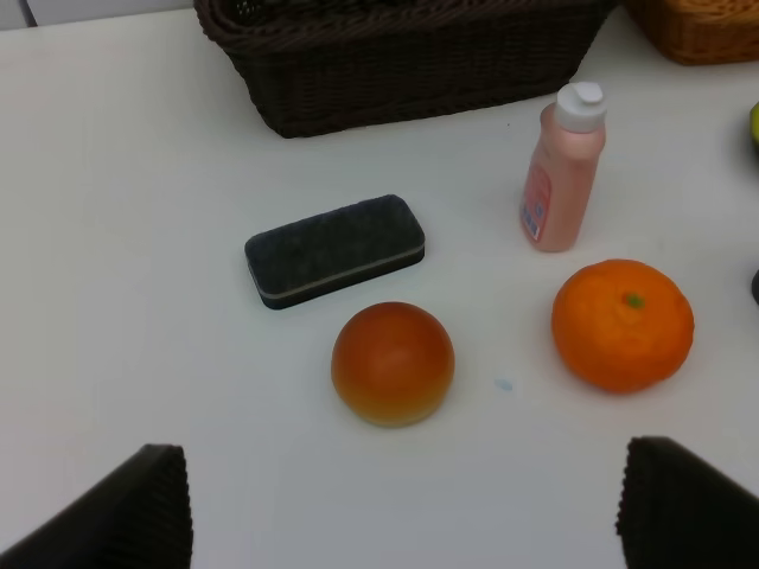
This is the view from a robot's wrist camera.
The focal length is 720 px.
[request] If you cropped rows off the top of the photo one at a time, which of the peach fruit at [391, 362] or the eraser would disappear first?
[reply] the eraser
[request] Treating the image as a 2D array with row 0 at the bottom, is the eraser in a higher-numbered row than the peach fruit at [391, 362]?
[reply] yes
